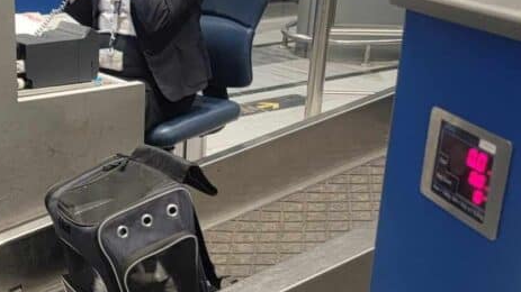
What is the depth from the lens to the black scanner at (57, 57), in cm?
225.8
